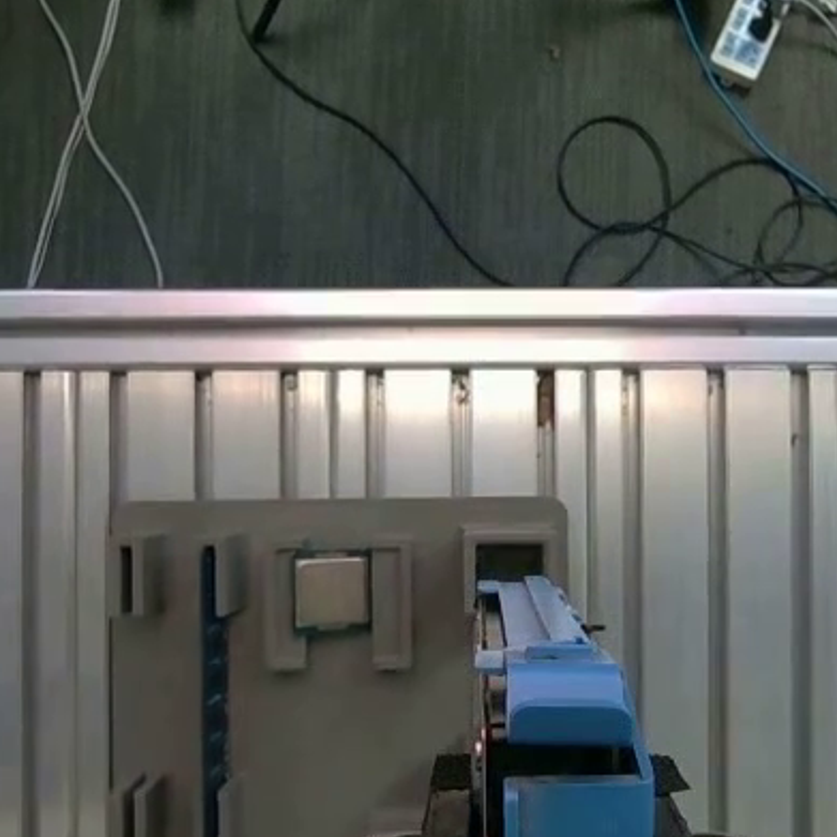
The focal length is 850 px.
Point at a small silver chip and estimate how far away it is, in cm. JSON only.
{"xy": [328, 589], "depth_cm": 37.7}
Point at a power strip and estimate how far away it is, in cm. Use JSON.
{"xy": [743, 20], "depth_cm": 122.5}
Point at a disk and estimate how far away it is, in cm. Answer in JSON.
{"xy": [570, 769], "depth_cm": 12.5}
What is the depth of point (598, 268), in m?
1.244
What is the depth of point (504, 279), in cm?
124.1
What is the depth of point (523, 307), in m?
0.398
